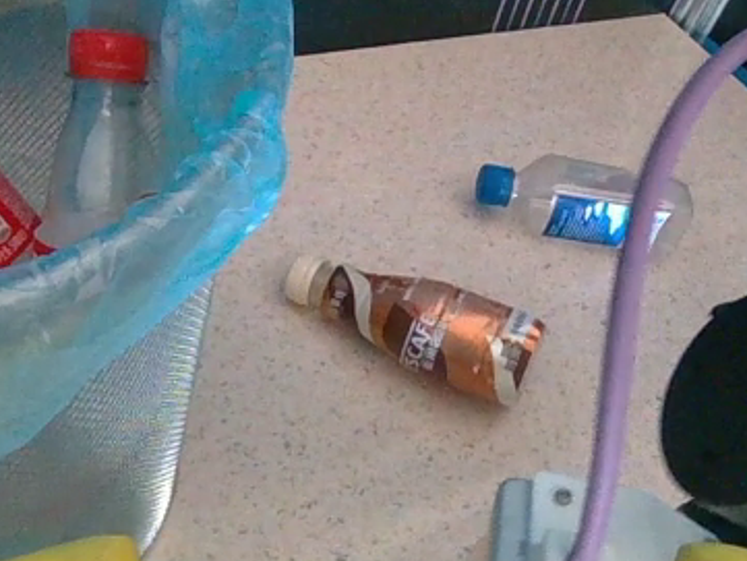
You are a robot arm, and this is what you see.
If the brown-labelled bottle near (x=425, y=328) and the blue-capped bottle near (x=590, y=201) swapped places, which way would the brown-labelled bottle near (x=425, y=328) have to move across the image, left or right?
Right.
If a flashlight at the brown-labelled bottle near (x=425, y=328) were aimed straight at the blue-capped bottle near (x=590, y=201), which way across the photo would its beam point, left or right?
Right.
